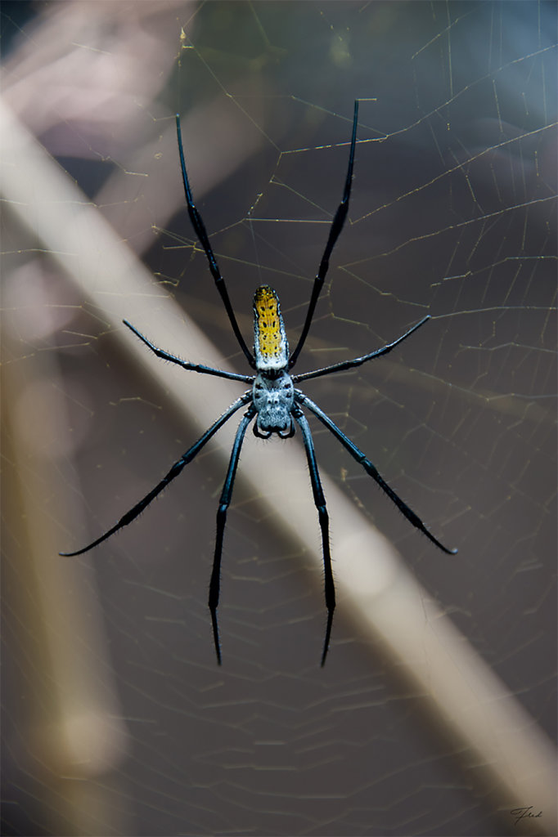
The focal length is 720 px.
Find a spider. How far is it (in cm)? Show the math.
Position in the image: (273, 397)
Opposite edges: (218, 661), (357, 100)
Span in the image = √((357 - 218)² + (661 - 100)²) = 578 px
True span ≈ 10.4 cm
Depth = focal length × true span / span in the image = 720 × 10.4 / 578 = 13.0 cm
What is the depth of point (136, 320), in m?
0.15
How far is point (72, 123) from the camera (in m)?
0.17
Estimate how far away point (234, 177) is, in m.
0.17
